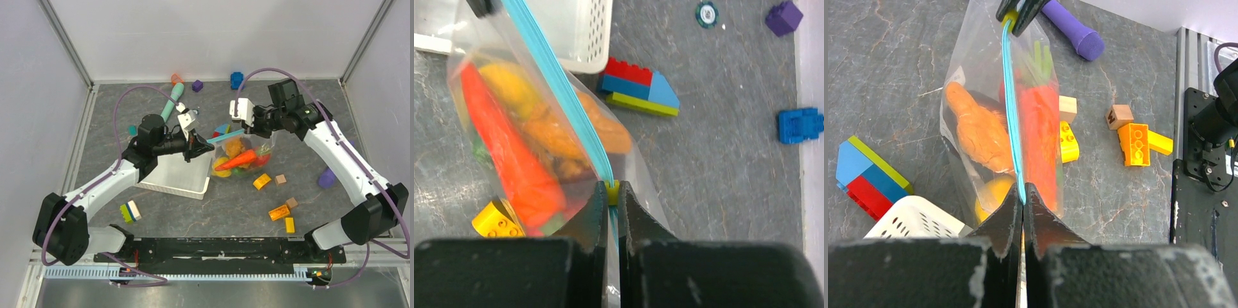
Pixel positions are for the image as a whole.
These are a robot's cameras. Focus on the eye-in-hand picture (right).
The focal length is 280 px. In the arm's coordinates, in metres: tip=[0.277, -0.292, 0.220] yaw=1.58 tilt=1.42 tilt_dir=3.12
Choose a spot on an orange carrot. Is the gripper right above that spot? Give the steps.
Orange carrot: at (1038, 131)
Where the gripper would land: (1001, 259)
Error right in the picture ~ 0.022 m
Error up in the picture ~ 0.082 m
Picture right, in the arm's axes = (cos(yaw), sin(yaw)) = (cos(1.58), sin(1.58)) = (-0.009, 1.000)
Picture up, in the arm's axes = (-sin(yaw), cos(yaw)) = (-1.000, -0.009)
Move = error right * picture right + error up * picture up = 0.022 * (-0.009, 1.000) + 0.082 * (-1.000, -0.009) = (-0.082, 0.021) m
Goal = tip + move = (0.277, -0.292) + (-0.082, 0.021) = (0.195, -0.271) m
Distance to move = sqrt((-0.082)**2 + 0.021**2) = 0.085 m
Lined up (within 0.02 m)? 0.085 >= 0.02, so no
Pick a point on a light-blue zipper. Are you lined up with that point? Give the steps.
Light-blue zipper: at (1011, 96)
Where the gripper would land: (1001, 259)
Error right in the picture ~ -0.010 m, after correcting for the viewing angle (in raw pixels, the point is right of the landing spot)
Error up in the picture ~ 0.046 m
Picture right, in the arm's axes = (cos(yaw), sin(yaw)) = (cos(1.58), sin(1.58)) = (-0.009, 1.000)
Picture up, in the arm's axes = (-sin(yaw), cos(yaw)) = (-1.000, -0.009)
Move = error right * picture right + error up * picture up = -0.010 * (-0.009, 1.000) + 0.046 * (-1.000, -0.009) = (-0.046, -0.010) m
Goal = tip + move = (0.277, -0.292) + (-0.046, -0.010) = (0.231, -0.302) m
Distance to move = sqrt((-0.046)**2 + (-0.010)**2) = 0.047 m
Lined up (within 0.02 m)? 0.047 >= 0.02, so no
